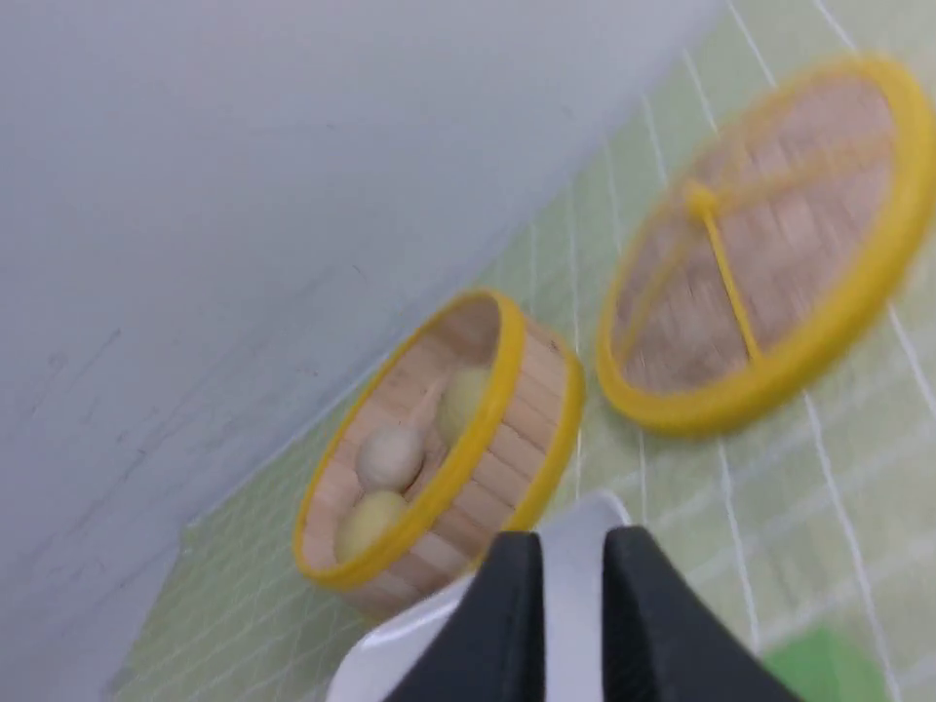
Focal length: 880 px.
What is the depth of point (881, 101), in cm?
40.8
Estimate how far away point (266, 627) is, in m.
0.684
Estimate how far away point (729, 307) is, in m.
0.421
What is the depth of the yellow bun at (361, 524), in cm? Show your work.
True span: about 5.1 cm
Edge pixels: (334, 551), (396, 493)
Span in pixels = sqrt((396 - 334)^2 + (551 - 493)^2) = 85 px
Depth = focal length * true span / span in pixels = 880 * 5.1 / 85 = 52.8 cm
